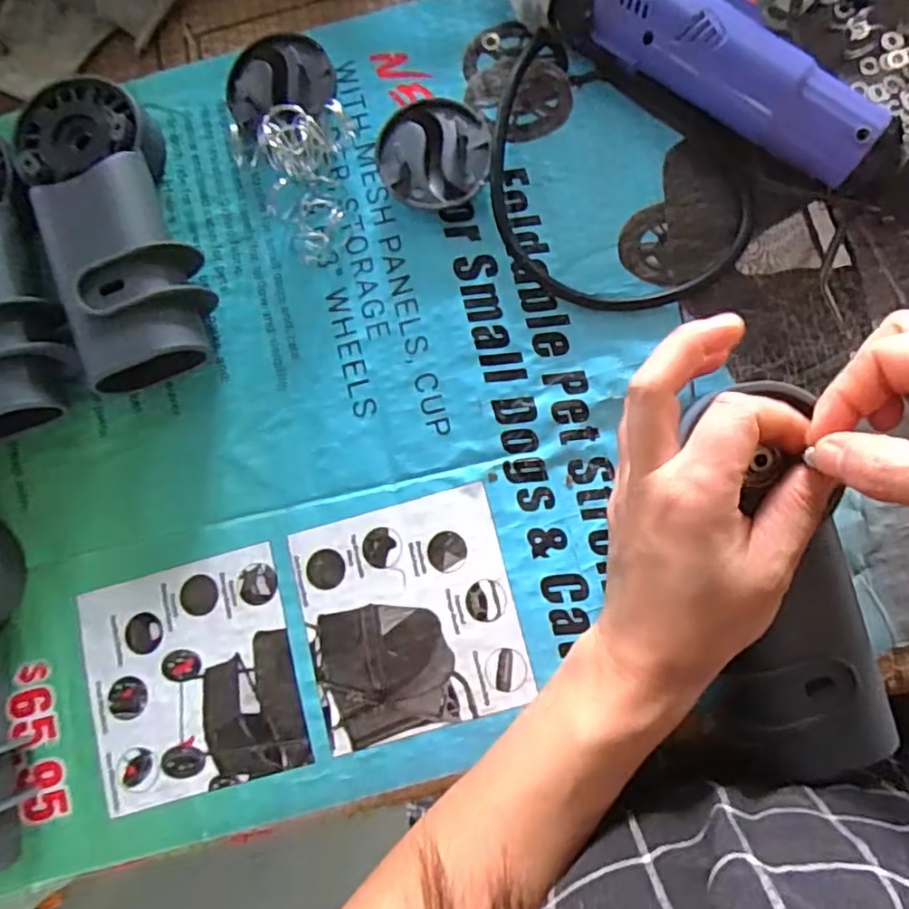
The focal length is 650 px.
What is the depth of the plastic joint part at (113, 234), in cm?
32.0
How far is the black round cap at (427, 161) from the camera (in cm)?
33.3
